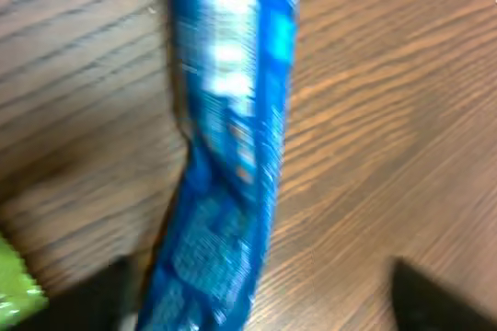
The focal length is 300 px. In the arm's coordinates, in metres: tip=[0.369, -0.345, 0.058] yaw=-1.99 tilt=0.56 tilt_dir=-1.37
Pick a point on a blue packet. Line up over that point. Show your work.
Blue packet: at (234, 33)
Where the gripper would land: (219, 237)
Error right in the picture: about 0.006 m
Error up in the picture: about 0.082 m
Picture right, in the arm's axes = (cos(yaw), sin(yaw)) = (cos(-1.99), sin(-1.99)) = (-0.407, -0.913)
Picture up, in the arm's axes = (-sin(yaw), cos(yaw)) = (0.913, -0.407)
Move = error right * picture right + error up * picture up = 0.006 * (-0.407, -0.913) + 0.082 * (0.913, -0.407) = (0.072, -0.039) m
New position = tip + move = (0.369, -0.345) + (0.072, -0.039) = (0.441, -0.384) m
Distance to move = sqrt(0.072^2 + (-0.039)^2) = 0.082 m
Already lined up (within 0.02 m)? 0.082 >= 0.02, so no
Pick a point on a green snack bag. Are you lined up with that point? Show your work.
Green snack bag: at (3, 297)
Where the gripper would land: (219, 237)
Error right in the picture: about -0.075 m
Error up in the picture: about -0.015 m
Picture right, in the arm's axes = (cos(yaw), sin(yaw)) = (cos(-1.99), sin(-1.99)) = (-0.407, -0.913)
Picture up, in the arm's axes = (-sin(yaw), cos(yaw)) = (0.913, -0.407)
Move = error right * picture right + error up * picture up = -0.075 * (-0.407, -0.913) + (-0.015) * (0.913, -0.407) = (0.017, 0.075) m
New position = tip + move = (0.369, -0.345) + (0.017, 0.075) = (0.386, -0.270) m
Distance to move = sqrt(0.017^2 + 0.075^2) = 0.077 m
Lined up (within 0.02 m)? 0.077 >= 0.02, so no
